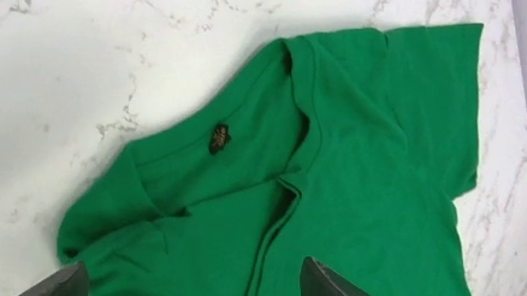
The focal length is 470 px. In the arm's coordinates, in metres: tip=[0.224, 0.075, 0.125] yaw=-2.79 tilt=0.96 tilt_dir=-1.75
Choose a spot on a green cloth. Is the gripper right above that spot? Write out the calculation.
Green cloth: pixel (351, 152)
Where the gripper would land: (64, 234)
Gap right in the image ≈ 0.235 m
Gap up in the image ≈ 0.045 m
Image right, in the arm's axes = (cos(yaw), sin(yaw)) = (cos(-2.79), sin(-2.79)) = (-0.939, -0.344)
Image up, in the arm's axes = (-sin(yaw), cos(yaw)) = (0.344, -0.939)
Move = gap right × image right + gap up × image up = 0.235 × (-0.939, -0.344) + 0.045 × (0.344, -0.939) = (-0.205, -0.123) m
New position = tip + move = (0.224, 0.075) + (-0.205, -0.123) = (0.019, -0.048) m
Distance to move = √((-0.205)² + (-0.123)²) = 0.239 m
Lined up (within 0.02 m)? 0.239 ≥ 0.02, so no
